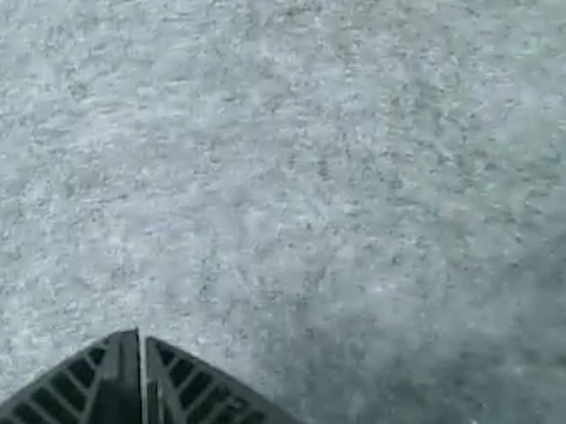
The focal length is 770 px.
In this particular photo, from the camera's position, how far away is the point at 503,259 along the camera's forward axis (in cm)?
19.6

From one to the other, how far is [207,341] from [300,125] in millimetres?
70

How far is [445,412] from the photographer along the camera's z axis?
0.584ft

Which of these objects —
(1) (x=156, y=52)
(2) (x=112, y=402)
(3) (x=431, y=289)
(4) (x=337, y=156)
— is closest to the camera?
(2) (x=112, y=402)

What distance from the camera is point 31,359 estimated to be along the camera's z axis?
196 millimetres

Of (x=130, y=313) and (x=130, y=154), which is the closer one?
(x=130, y=313)

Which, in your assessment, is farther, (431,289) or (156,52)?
(156,52)

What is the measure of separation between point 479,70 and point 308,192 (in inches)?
2.38

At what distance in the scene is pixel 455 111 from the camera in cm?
22.0

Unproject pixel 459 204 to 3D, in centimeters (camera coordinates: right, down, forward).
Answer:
(4.5, -0.2, 20.5)

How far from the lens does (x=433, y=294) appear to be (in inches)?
7.60

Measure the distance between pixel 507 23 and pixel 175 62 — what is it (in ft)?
0.324

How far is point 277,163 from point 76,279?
6.5cm

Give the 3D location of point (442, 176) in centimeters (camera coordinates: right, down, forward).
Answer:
(4.1, -0.9, 21.0)

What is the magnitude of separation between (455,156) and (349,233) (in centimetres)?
3.6

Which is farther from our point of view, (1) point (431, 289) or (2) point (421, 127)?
(2) point (421, 127)

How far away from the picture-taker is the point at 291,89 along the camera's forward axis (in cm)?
23.2

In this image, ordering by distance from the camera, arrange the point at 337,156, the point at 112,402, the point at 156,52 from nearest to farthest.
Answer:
the point at 112,402
the point at 337,156
the point at 156,52

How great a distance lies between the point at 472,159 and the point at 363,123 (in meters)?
0.031

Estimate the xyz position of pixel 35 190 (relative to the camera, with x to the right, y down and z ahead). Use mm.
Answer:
(-74, -6, 225)

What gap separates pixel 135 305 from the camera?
0.659 ft

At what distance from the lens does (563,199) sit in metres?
0.202

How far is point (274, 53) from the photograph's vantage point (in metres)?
0.240
